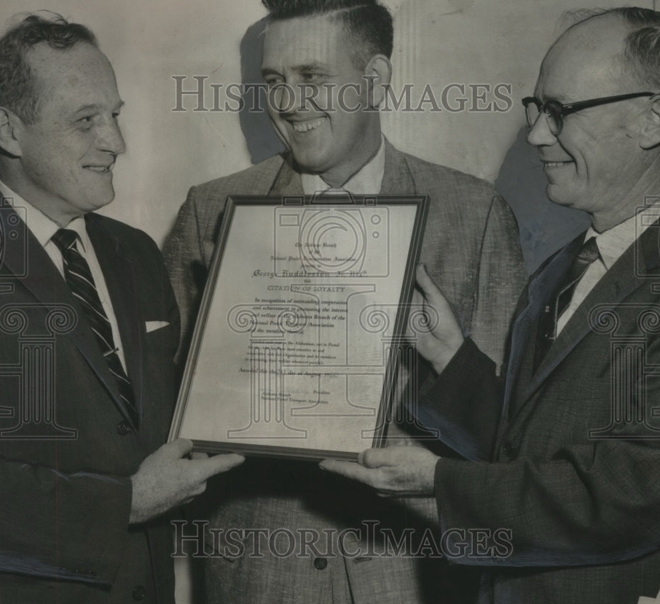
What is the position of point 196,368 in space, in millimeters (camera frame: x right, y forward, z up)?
(-434, 2846, -216)

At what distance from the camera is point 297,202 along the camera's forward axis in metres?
2.87

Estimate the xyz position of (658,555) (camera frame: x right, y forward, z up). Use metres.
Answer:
(1.02, 2.71, -0.78)

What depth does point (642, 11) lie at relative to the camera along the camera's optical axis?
9.34ft

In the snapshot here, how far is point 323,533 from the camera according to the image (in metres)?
2.86

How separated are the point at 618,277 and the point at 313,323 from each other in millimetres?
968

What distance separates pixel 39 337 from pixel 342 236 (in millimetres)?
1026

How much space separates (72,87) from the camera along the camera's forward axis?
283cm

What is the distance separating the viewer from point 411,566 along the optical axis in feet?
9.36

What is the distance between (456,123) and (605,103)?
472mm

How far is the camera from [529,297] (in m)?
2.85

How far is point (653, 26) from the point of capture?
2805 millimetres

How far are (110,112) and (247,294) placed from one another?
0.76 metres

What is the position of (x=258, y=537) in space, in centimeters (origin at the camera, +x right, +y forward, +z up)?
(-23, 287, -77)

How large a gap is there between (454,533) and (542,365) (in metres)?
0.60

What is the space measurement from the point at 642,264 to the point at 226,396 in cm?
138

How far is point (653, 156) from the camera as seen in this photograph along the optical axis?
9.05ft

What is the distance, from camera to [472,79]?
9.49 ft
